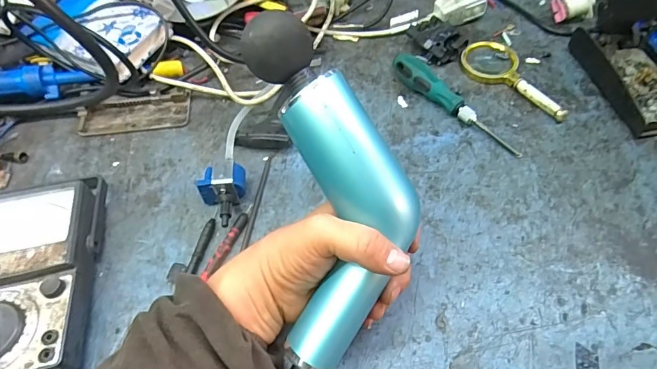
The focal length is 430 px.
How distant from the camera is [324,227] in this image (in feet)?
0.926

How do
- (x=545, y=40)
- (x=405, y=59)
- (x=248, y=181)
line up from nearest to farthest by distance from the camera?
(x=248, y=181)
(x=405, y=59)
(x=545, y=40)

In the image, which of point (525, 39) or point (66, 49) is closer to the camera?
point (66, 49)

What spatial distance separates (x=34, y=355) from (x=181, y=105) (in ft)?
0.959

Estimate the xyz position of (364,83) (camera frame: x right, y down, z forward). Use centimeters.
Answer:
(4.5, -12.5, 52.6)

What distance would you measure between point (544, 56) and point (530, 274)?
0.312m

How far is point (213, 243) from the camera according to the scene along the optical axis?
0.411 metres

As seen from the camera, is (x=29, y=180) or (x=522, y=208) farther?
(x=29, y=180)

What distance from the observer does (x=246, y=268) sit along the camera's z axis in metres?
0.305

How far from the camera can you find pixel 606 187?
1.374ft

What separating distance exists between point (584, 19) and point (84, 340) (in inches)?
27.12

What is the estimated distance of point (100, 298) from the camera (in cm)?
38.6

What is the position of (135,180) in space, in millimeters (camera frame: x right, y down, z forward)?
(-201, -5, 459)

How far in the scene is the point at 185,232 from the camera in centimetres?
41.9

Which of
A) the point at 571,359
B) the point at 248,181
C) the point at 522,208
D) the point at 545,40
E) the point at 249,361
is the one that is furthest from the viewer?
the point at 545,40

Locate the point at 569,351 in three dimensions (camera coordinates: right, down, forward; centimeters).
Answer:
(19.4, 13.4, 33.3)

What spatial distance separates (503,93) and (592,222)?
0.187 meters

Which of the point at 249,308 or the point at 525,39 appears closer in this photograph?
the point at 249,308

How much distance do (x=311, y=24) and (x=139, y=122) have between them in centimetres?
24.9

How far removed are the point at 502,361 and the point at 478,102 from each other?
29.3 cm

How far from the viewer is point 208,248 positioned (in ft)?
1.336

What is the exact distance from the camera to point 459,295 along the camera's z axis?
0.365m

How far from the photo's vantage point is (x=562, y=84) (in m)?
0.508
